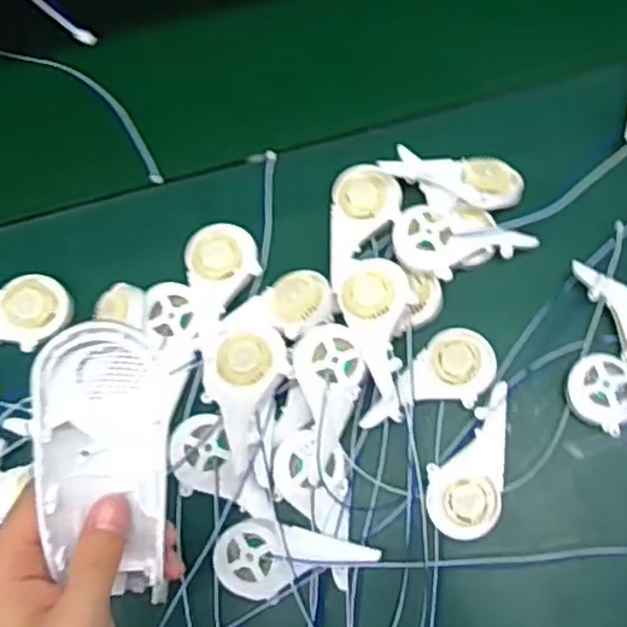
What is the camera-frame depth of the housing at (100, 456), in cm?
32.5
